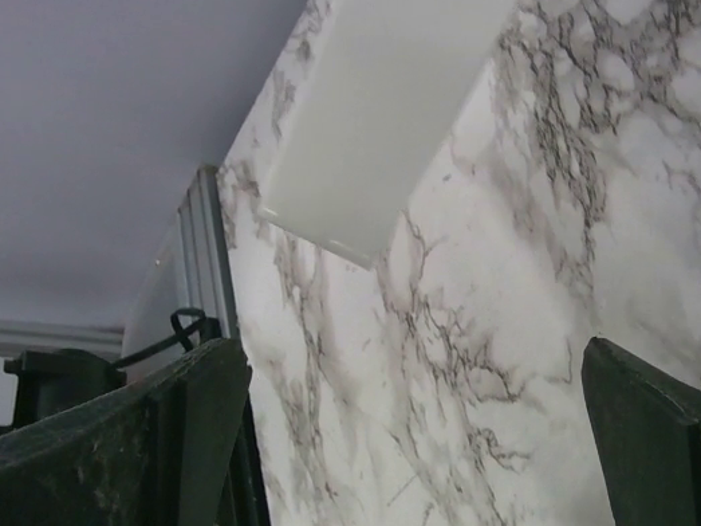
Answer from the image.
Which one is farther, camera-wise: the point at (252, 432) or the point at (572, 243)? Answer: The point at (252, 432)
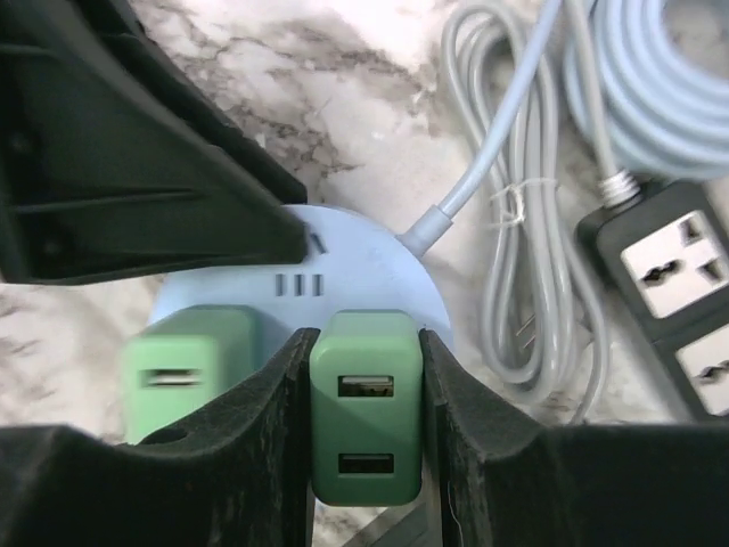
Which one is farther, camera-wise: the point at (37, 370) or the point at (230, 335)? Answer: The point at (37, 370)
